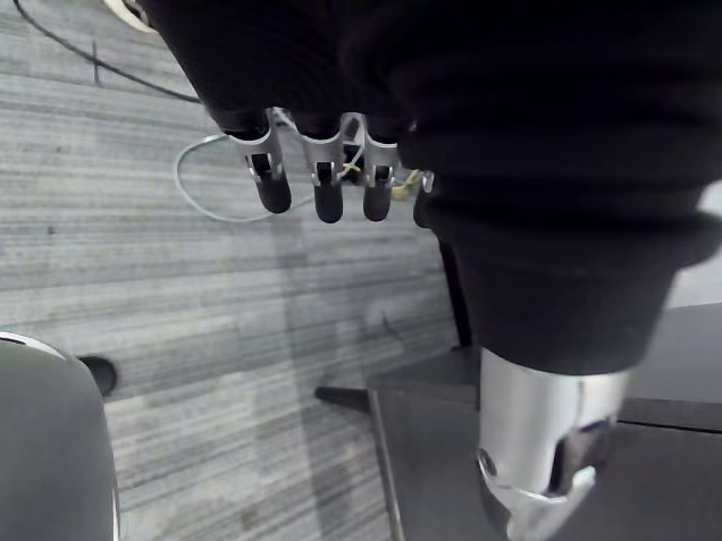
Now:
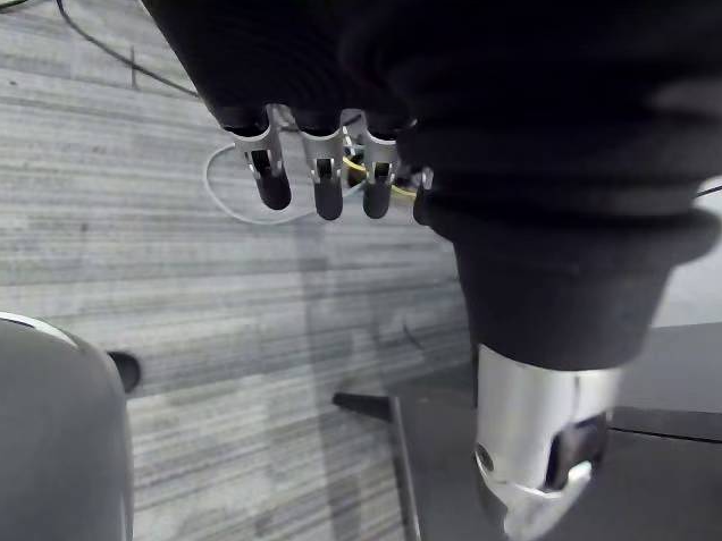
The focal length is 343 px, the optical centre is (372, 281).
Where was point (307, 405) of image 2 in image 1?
[288, 400]
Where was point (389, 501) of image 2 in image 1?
[373, 489]
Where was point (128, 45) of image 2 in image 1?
[90, 40]
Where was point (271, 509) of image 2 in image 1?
[257, 503]
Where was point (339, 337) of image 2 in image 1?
[319, 332]
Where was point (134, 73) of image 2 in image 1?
[97, 69]
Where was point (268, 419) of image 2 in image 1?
[250, 415]
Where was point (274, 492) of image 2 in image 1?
[259, 487]
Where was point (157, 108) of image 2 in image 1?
[122, 104]
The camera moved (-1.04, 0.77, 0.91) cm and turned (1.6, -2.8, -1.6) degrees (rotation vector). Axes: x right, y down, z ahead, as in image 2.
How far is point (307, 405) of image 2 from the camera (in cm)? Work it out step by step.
Match in image 1: (288, 400)
Lens distortion: small
With the camera's turn undone = (288, 400) rotated by (-1.6, 2.8, 1.6) degrees = (301, 407)
Shift in x = 301 − 307 = -6 px, too small to triangulate
Estimated depth ≈ 63.9 cm
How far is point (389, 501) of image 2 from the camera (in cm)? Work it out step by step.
Match in image 1: (373, 489)
Lens distortion: small
With the camera's turn undone = (373, 489) rotated by (-1.6, 2.8, 1.6) degrees = (384, 503)
Shift in x = 384 − 389 = -5 px, too small to triangulate
Estimated depth ≈ 68.8 cm
